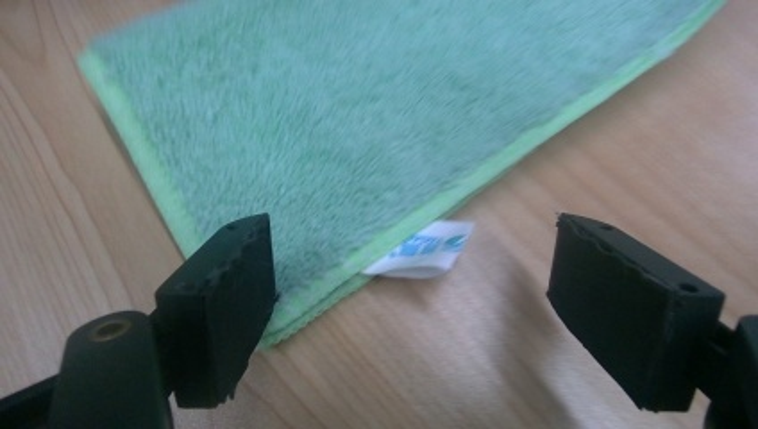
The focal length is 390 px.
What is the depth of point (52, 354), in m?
0.106
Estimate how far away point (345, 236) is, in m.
0.114
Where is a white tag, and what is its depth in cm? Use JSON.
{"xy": [422, 258], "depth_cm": 11.2}
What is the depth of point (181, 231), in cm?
11.7
